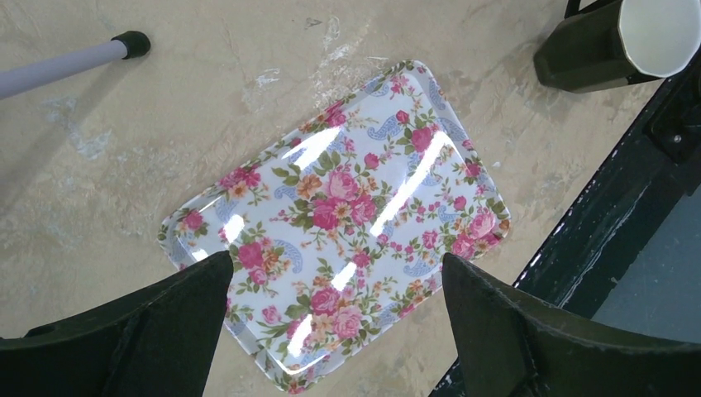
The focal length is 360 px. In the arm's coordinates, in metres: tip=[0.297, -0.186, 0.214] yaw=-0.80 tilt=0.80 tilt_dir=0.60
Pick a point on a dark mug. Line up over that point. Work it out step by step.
Dark mug: pixel (622, 43)
Where the gripper would land: (308, 214)
Error right in the image: about 0.236 m
Error up in the image: about 0.142 m
Image right, in the arm's axes = (cos(yaw), sin(yaw)) = (cos(-0.80), sin(-0.80)) = (0.697, -0.717)
Image up, in the arm's axes = (-sin(yaw), cos(yaw)) = (0.717, 0.697)
Move = error right * image right + error up * image up = 0.236 * (0.697, -0.717) + 0.142 * (0.717, 0.697) = (0.266, -0.070) m
New position = tip + move = (0.297, -0.186) + (0.266, -0.070) = (0.563, -0.256) m
Length of the move = sqrt(0.266^2 + (-0.070)^2) = 0.275 m
Lined up before the move (within 0.02 m)? 0.275 >= 0.02, so no
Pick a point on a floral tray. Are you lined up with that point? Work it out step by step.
Floral tray: pixel (336, 217)
Where the gripper would land: (308, 214)
Error right in the image: about 0.027 m
Error up in the image: about -0.002 m
Image right, in the arm's axes = (cos(yaw), sin(yaw)) = (cos(-0.80), sin(-0.80)) = (0.697, -0.717)
Image up, in the arm's axes = (-sin(yaw), cos(yaw)) = (0.717, 0.697)
Move = error right * image right + error up * image up = 0.027 * (0.697, -0.717) + (-0.002) * (0.717, 0.697) = (0.017, -0.021) m
New position = tip + move = (0.297, -0.186) + (0.017, -0.021) = (0.314, -0.207) m
Length of the move = sqrt(0.017^2 + (-0.021)^2) = 0.027 m
Lined up (within 0.02 m)? 0.027 >= 0.02, so no
